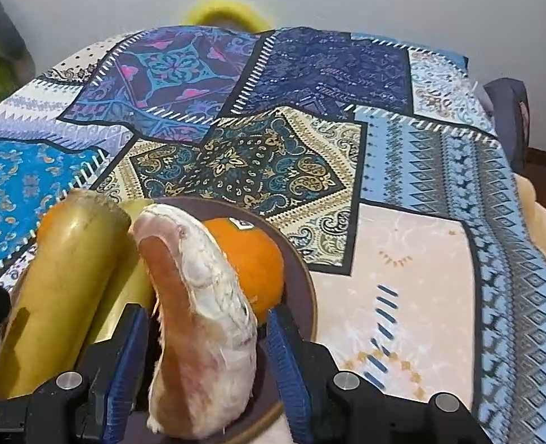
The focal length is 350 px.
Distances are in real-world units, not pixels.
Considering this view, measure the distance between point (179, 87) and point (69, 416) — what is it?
41.2 centimetres

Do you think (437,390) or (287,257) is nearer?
(437,390)

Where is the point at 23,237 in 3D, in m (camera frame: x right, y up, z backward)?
(-0.207, -0.012, -0.237)

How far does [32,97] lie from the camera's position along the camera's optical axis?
373mm

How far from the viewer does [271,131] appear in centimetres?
32.0

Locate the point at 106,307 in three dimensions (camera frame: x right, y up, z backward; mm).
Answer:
(-76, -40, -144)

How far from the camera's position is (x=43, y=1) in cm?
96.3

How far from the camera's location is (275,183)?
11.30 inches

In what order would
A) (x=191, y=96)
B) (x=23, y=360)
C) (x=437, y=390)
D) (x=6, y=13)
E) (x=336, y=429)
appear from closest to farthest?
(x=336, y=429), (x=23, y=360), (x=437, y=390), (x=191, y=96), (x=6, y=13)

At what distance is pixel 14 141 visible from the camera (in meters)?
0.330

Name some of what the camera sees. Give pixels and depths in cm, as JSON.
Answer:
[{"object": "pomelo wedge", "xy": [197, 309], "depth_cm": 12.8}, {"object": "banana", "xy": [63, 286], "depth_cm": 12.1}, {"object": "orange", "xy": [253, 262], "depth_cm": 16.7}, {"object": "plate", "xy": [299, 274], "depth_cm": 20.4}]

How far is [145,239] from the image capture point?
140mm

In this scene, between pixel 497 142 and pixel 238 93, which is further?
pixel 238 93

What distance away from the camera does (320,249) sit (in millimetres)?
240

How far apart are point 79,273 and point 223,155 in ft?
0.661

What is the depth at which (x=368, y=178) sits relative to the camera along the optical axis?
0.972ft

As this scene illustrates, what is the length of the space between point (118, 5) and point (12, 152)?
1053 millimetres

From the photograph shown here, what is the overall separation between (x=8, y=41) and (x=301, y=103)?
4.648 feet
